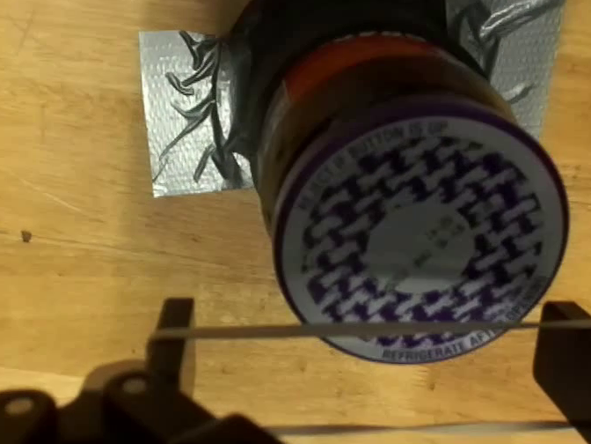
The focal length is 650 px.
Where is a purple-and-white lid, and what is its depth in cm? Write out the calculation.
Location: (421, 231)
Edge pixels: (275, 210), (567, 208)
Apparent size = √((567 − 275)² + (210 − 208)²) = 292 px
Real size ≈ 6.3 cm
Distance from the camera = focal length × real size / apparent size = 650 × 6.3 / 292 = 14.0 cm
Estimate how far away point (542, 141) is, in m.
0.273
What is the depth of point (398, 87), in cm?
14.5
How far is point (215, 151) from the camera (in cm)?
27.5
